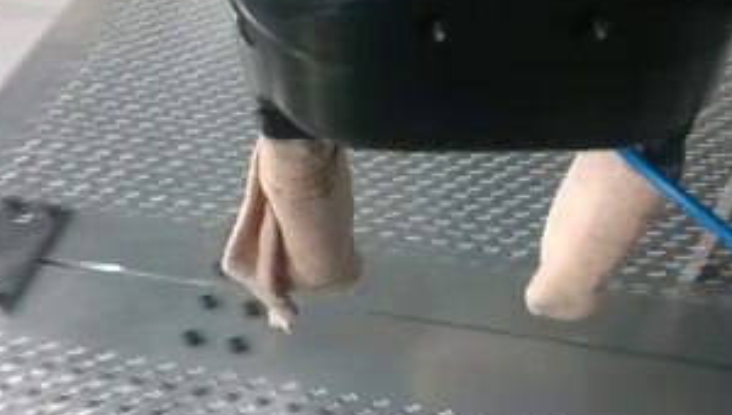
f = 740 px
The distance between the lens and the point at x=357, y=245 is 54.9 cm.
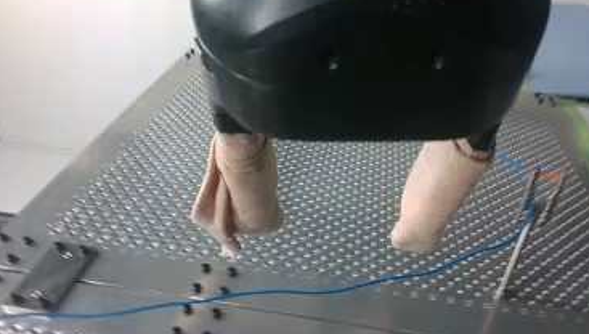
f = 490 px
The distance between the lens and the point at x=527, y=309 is 52.6 cm.
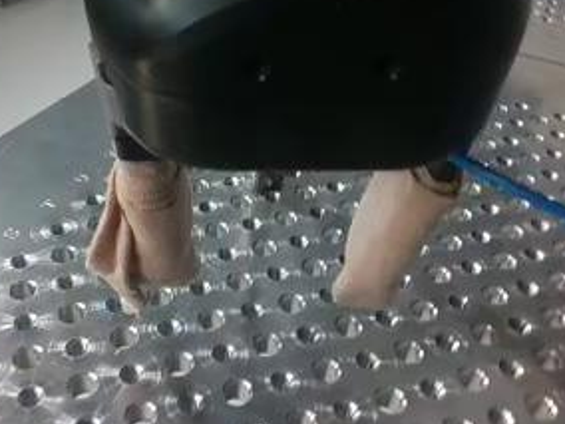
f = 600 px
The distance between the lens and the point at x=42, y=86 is 160.8 cm.
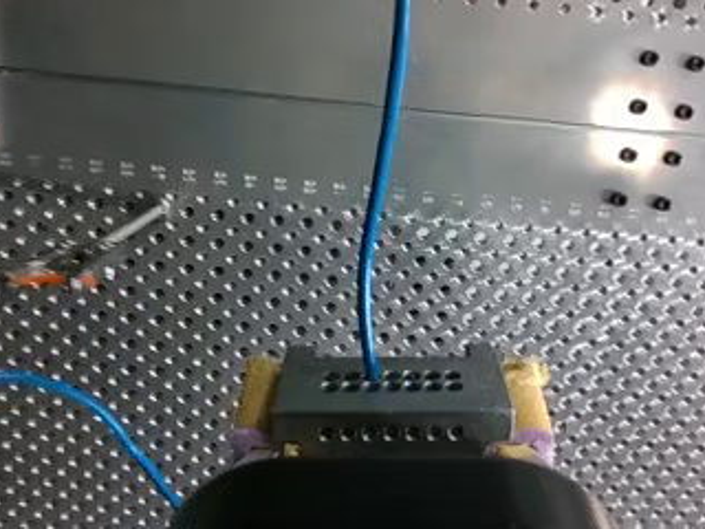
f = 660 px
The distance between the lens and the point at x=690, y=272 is 45.4 cm.
